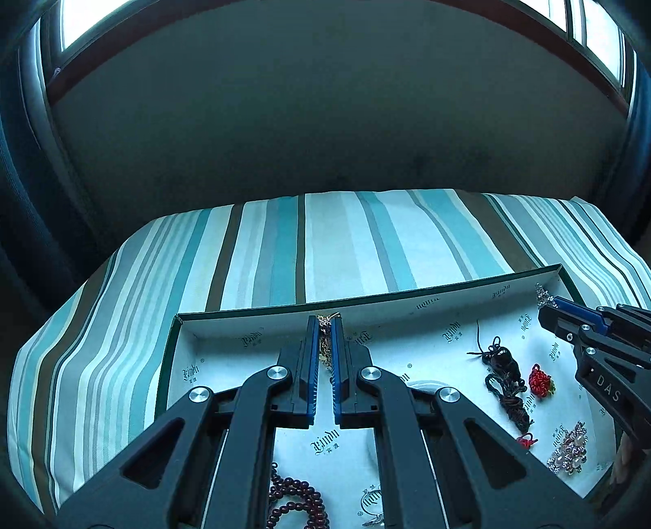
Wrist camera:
Question: Is the gap between the camera and the spot at pixel 352,197 smaller than 24 in?
Answer: yep

Question: Who is nearer to the camera, the spot at pixel 472,251 or the spot at pixel 291,383? Use a full sentence.
Answer: Comparing the spot at pixel 472,251 and the spot at pixel 291,383, the smaller distance from the camera belongs to the spot at pixel 291,383.

Question: What's the z-distance of the spot at pixel 152,193 from the camera? Use a full sentence.
Answer: The spot at pixel 152,193 is at a depth of 19.6 in.

